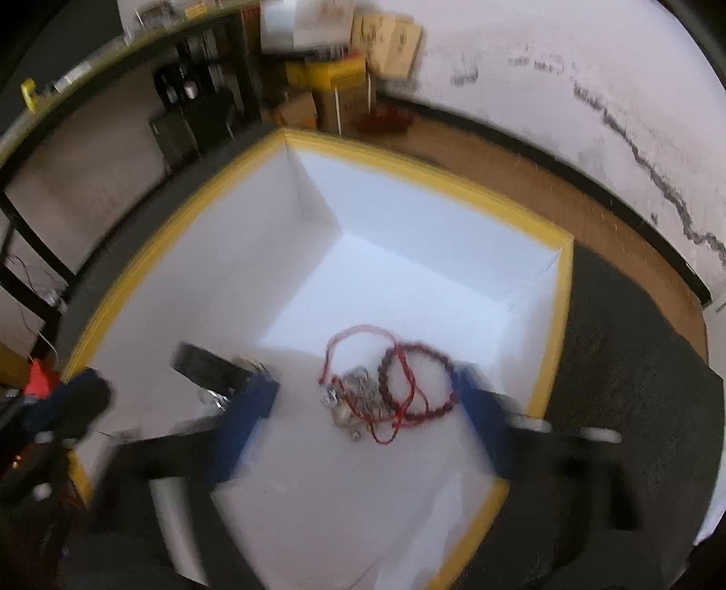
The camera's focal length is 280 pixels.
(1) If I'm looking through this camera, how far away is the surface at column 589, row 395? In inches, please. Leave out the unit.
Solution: 7.6
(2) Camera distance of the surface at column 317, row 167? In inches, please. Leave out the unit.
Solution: 8.5
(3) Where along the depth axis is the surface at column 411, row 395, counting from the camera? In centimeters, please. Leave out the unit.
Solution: 20.1
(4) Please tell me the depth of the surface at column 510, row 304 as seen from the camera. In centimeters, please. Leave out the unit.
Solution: 22.3
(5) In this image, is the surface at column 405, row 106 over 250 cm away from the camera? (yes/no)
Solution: No
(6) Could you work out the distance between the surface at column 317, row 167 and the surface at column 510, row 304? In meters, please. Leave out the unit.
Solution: 0.206
